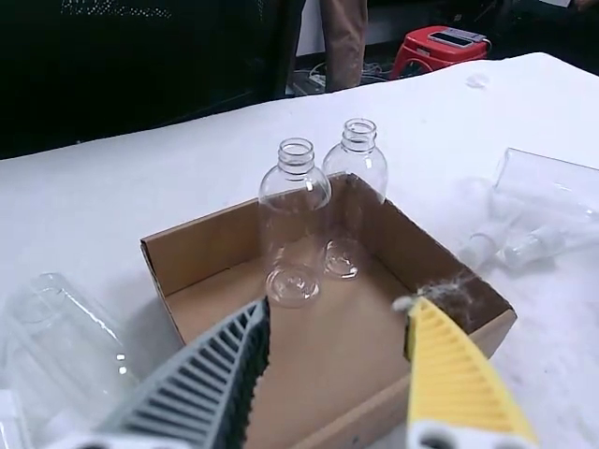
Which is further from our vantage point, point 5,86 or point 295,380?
point 5,86

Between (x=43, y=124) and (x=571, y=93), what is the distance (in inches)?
26.56

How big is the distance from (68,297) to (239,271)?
117 millimetres

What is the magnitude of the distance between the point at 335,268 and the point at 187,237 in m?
0.110

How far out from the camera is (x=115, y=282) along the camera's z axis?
30.4 cm

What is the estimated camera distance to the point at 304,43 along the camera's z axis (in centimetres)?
214.5

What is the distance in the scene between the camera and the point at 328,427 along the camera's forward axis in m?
0.177

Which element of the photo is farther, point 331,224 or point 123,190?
point 123,190

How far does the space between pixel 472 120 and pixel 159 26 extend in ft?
1.269

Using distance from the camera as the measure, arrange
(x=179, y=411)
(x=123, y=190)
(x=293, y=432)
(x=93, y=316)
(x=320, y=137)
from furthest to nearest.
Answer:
(x=320, y=137), (x=123, y=190), (x=93, y=316), (x=293, y=432), (x=179, y=411)

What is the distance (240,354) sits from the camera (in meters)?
0.101

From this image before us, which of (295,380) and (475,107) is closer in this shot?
(295,380)

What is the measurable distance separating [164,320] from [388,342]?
0.147 m

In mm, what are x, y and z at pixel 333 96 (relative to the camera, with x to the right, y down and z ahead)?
(42, -159, 526)

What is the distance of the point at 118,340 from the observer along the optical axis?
0.268 m

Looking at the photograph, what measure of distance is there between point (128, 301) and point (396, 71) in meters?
1.672

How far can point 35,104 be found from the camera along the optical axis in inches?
19.93

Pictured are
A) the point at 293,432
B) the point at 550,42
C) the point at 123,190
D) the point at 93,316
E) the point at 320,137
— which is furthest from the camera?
the point at 550,42

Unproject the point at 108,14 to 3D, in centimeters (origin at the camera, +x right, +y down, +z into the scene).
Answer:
(-21.2, -23.2, 46.7)

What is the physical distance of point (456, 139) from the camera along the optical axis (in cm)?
45.9

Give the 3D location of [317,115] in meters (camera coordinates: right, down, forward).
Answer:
(0.021, -0.127, 0.493)

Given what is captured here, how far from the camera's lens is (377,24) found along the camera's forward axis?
7.247 feet

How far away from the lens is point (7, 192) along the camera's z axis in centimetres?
37.8
